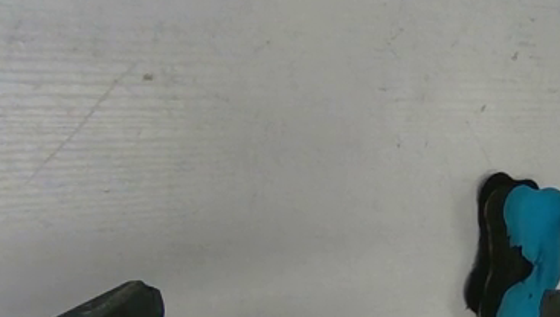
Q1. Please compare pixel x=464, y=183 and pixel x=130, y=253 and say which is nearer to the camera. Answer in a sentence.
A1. Pixel x=130, y=253 sits closer.

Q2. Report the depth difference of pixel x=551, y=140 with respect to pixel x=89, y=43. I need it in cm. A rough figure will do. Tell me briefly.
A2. 7cm.

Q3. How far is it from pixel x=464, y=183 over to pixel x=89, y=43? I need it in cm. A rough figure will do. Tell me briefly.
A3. Just about 18cm.

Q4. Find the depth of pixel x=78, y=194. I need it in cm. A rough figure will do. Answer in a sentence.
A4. The depth is 26cm.

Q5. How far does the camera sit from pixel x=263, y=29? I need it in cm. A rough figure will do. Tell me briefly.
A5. Somewhere near 29cm.

